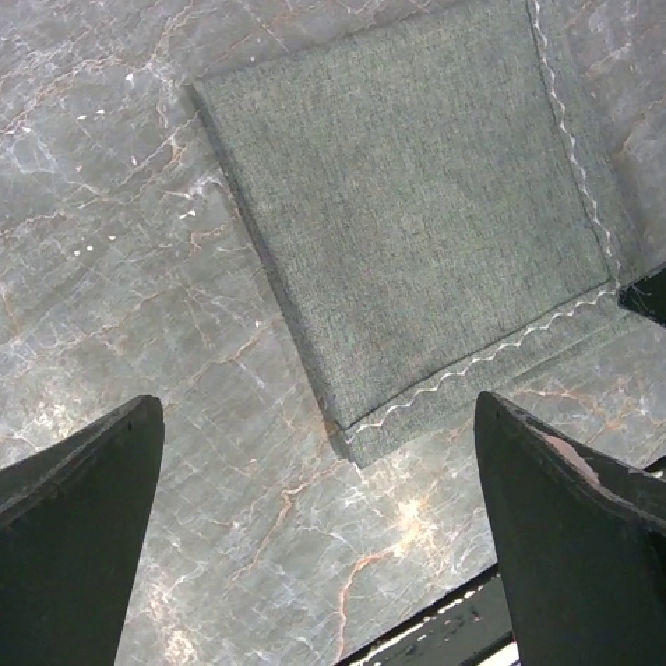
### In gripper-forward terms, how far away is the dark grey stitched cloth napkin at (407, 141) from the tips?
about 25.6 centimetres

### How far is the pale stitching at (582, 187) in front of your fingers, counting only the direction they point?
about 26.0 centimetres

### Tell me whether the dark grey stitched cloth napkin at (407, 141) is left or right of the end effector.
right

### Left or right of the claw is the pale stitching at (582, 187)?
right

